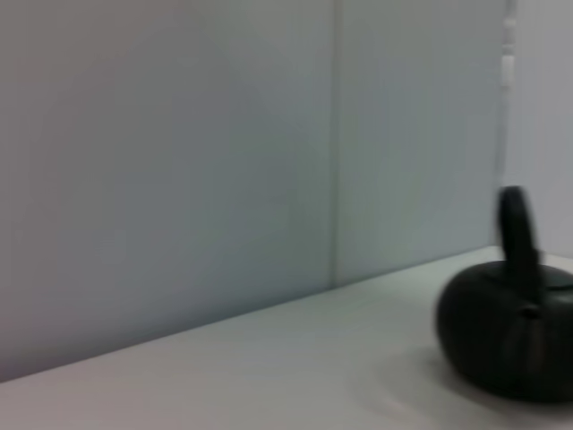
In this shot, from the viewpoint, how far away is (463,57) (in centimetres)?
77.7

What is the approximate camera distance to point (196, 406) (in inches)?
15.31

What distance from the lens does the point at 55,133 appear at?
0.425 m

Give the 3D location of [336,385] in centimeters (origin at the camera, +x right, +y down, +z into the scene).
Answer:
(4.3, 13.0, 42.3)

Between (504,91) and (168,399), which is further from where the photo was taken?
(504,91)

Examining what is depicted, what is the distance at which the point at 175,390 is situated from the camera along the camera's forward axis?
0.412 meters

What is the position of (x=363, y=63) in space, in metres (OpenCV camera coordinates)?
(0.096, -0.180, 0.638)

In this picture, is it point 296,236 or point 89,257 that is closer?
point 89,257

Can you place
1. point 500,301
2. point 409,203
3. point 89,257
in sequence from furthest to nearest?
point 409,203 → point 89,257 → point 500,301

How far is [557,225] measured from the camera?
2.813 feet

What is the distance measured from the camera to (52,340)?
1.474 feet

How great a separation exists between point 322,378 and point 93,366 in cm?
18.6

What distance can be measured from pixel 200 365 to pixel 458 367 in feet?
0.679

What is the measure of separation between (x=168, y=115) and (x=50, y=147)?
0.343 ft

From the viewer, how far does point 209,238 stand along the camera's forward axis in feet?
1.749

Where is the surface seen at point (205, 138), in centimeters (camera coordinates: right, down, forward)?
(-7.0, -7.4, 51.1)

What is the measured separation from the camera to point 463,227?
850 mm

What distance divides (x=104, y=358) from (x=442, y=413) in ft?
0.895

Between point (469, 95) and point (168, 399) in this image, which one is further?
point (469, 95)

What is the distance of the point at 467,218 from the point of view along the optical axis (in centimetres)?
85.3

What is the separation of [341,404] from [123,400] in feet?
0.515

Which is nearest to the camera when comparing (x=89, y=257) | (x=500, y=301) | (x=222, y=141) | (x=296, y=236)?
(x=500, y=301)

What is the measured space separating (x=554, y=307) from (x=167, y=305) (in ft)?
1.067
